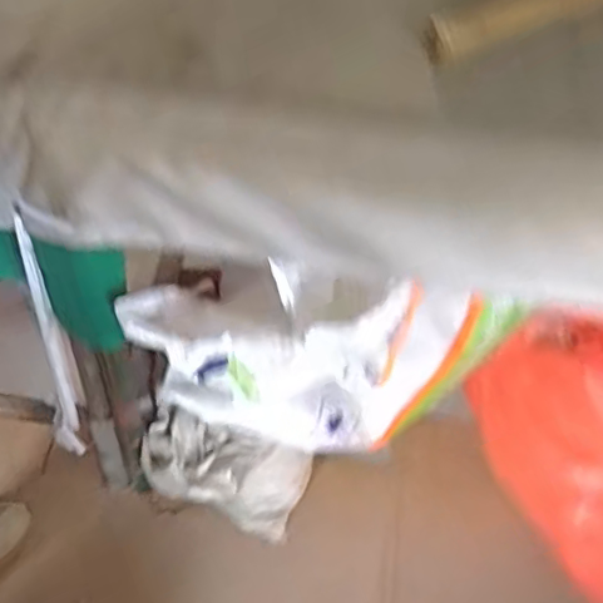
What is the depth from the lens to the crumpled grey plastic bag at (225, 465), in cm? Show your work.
Edges: (141, 439), (300, 502)
True span across the view ≈ 26.4 cm
Span in the image = √((300 − 141)² + (502 − 439)²) = 171 px
Focal length ≈ 720 px
Distance from the camera = focal length × true span ÷ span in the image = 720 × 26.4 ÷ 171 = 111.2 cm
